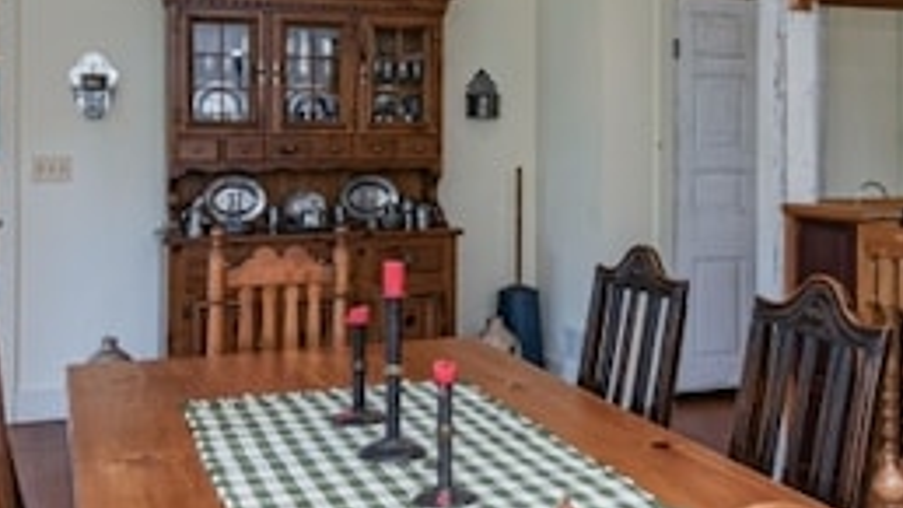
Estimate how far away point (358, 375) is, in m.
2.738
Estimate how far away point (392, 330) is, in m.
2.463
